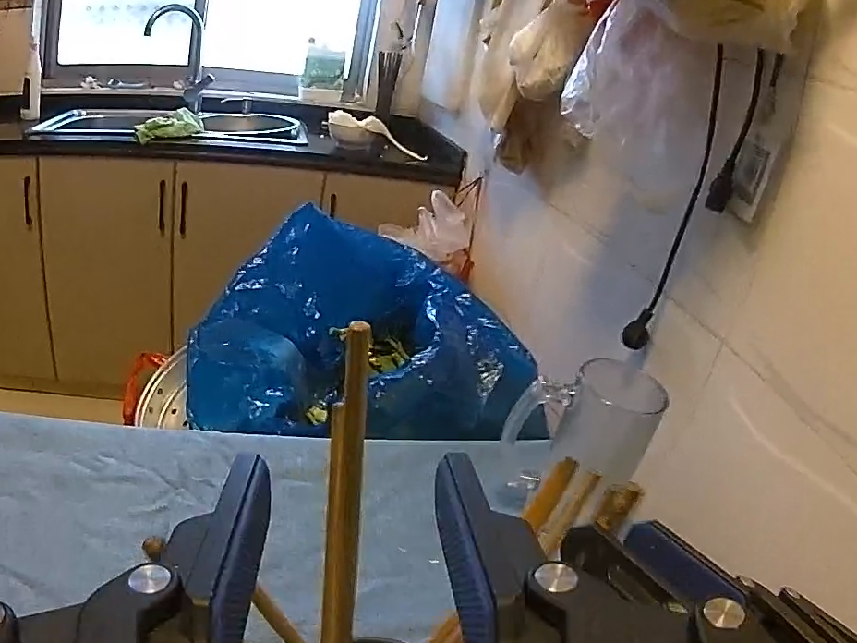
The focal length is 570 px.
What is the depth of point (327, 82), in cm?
175.3
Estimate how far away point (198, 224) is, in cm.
133.8
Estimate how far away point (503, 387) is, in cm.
71.2
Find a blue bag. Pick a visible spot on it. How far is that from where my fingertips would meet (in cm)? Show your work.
Where the fingertips would meet: at (353, 470), depth ≈ 13.1 cm
Blue bag: at (267, 351), depth ≈ 71.7 cm
Forward = object depth - fingertip depth = 71.7 - 13.1 = 58.6 cm
Right of the fingertips ≈ -11.1 cm
Down from the fingertips ≈ 0.2 cm
Total distance = √(forward² + right² + down²) = √(58.6² + (-11.1)² + 0.2²) = 59.6 cm
